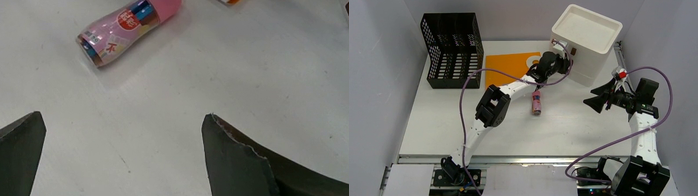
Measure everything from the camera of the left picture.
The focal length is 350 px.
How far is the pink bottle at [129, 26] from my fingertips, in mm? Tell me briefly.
The gap between the jaw tips and the pink bottle at [129, 26] is about 252 millimetres.

